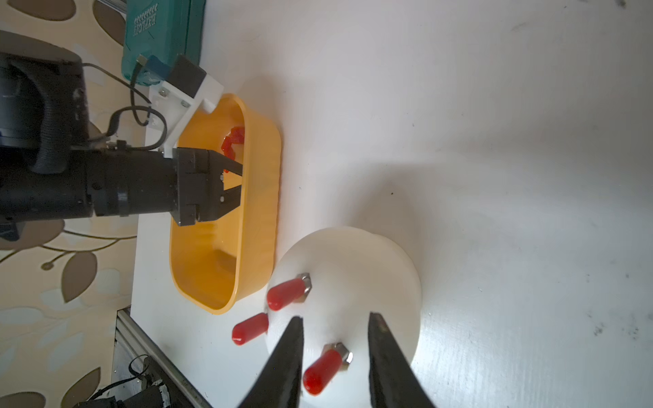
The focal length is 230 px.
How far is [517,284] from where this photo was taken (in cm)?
17.3

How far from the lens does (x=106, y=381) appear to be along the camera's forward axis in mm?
632

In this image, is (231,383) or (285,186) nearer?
(285,186)

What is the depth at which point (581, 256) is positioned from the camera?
155 mm

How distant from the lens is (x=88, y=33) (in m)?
0.518

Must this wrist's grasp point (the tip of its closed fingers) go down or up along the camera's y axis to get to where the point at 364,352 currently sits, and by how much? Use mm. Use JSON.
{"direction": "down", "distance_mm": 26}

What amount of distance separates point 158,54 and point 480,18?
49.8 centimetres

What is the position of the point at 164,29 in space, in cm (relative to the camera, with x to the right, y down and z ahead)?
(-29.0, -27.5, 39.5)

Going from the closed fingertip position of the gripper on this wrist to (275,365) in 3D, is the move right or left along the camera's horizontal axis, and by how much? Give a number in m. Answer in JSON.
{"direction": "left", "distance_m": 0.018}

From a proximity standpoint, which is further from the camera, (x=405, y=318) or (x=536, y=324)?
(x=536, y=324)

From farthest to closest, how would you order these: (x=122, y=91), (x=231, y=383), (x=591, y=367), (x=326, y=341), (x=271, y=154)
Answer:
(x=122, y=91) > (x=231, y=383) > (x=271, y=154) > (x=591, y=367) > (x=326, y=341)

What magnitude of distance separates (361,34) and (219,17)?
311mm

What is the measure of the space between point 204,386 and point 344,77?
51.0 centimetres

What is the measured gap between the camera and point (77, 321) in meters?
0.565

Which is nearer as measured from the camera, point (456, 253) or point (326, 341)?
point (326, 341)

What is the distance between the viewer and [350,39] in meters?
0.259

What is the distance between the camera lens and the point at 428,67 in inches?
8.40

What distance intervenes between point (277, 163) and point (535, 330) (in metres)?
0.294

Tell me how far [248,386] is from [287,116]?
366 millimetres

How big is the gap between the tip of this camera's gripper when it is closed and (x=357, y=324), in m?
0.039

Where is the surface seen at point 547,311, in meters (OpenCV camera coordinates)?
(0.154, 0.075, 0.163)

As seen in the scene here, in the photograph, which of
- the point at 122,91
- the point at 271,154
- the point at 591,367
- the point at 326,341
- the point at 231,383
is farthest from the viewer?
the point at 122,91

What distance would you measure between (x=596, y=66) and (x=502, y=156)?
0.243ft

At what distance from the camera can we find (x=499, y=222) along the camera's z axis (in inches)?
7.08

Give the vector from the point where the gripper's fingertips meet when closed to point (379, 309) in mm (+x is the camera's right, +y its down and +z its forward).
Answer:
(28, 10, 41)

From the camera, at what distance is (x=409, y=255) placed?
0.216 metres

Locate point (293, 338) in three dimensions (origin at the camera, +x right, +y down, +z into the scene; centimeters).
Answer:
(-1.3, 4.6, 8.0)
